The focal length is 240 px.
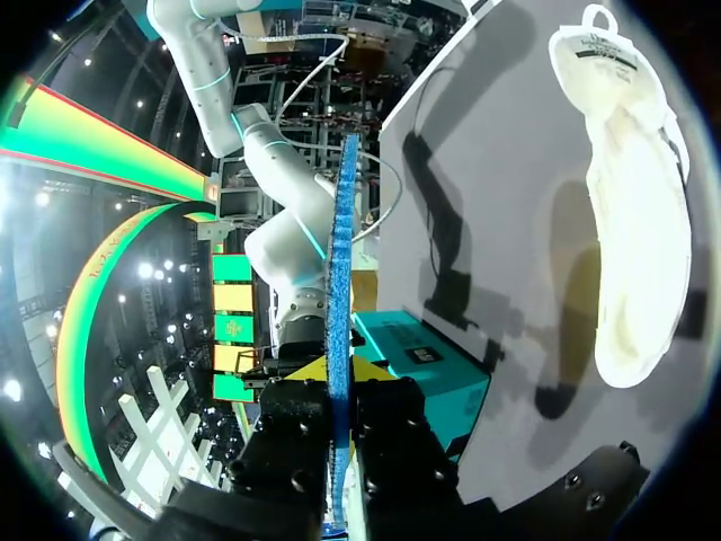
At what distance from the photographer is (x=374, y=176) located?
2.564 m

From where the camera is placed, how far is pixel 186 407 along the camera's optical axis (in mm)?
4479

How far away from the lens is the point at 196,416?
4.589 meters

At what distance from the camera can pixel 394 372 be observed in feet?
1.087

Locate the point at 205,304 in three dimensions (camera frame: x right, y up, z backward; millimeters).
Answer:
(-4371, -1037, -6069)

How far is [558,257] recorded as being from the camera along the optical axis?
0.193 metres

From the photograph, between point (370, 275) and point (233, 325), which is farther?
point (233, 325)

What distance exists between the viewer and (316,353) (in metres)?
0.202

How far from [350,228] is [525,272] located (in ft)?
0.897

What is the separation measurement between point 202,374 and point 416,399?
7.682m

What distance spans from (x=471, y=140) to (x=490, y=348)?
1.121 feet

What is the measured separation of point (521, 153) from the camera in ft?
0.751

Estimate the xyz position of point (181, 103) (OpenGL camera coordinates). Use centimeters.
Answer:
(-400.4, 390.5, -342.9)

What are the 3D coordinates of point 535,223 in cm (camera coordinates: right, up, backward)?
(22.3, 5.6, -22.5)

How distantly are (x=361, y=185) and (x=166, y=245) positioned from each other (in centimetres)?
488.6

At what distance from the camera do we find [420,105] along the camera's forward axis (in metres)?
0.488

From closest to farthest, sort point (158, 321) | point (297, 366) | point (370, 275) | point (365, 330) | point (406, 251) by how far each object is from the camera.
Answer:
point (297, 366)
point (365, 330)
point (406, 251)
point (370, 275)
point (158, 321)

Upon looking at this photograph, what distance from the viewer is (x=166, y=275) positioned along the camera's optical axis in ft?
14.562

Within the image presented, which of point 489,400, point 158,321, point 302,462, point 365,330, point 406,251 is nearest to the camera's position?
point 302,462

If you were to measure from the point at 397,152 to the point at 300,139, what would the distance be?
182.1cm

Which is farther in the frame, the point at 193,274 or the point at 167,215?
the point at 193,274

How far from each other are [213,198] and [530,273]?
6803 mm

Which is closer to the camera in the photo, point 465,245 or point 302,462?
point 302,462
